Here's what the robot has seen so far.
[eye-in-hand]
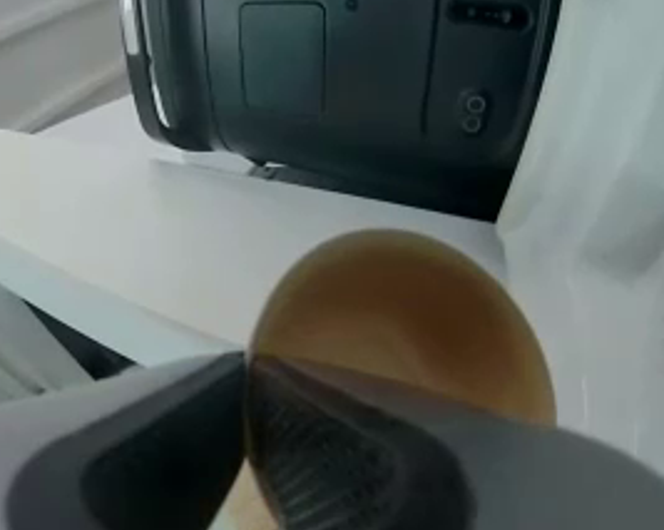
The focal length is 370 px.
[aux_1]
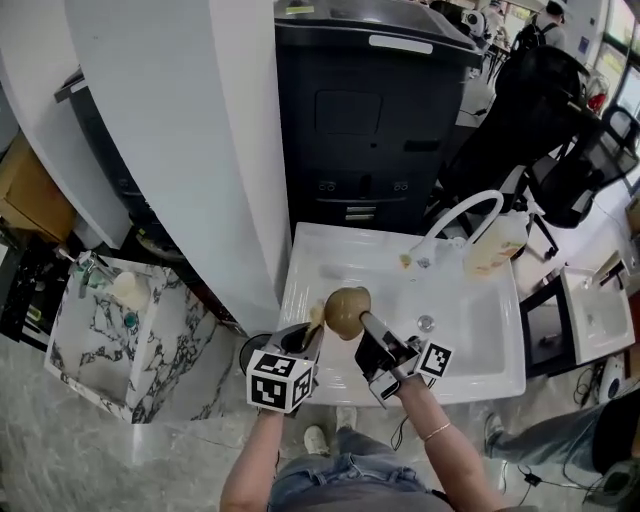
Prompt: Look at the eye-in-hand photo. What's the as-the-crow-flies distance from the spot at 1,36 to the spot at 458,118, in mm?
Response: 5429 mm.

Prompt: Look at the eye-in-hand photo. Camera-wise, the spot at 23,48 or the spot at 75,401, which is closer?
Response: The spot at 75,401.

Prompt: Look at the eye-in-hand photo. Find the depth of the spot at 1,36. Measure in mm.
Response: 2909 mm.

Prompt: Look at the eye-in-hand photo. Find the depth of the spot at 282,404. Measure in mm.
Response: 105 mm.

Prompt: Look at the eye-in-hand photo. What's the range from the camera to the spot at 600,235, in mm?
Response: 247 mm.

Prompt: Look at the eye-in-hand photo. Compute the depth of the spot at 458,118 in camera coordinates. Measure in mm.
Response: 437 mm.

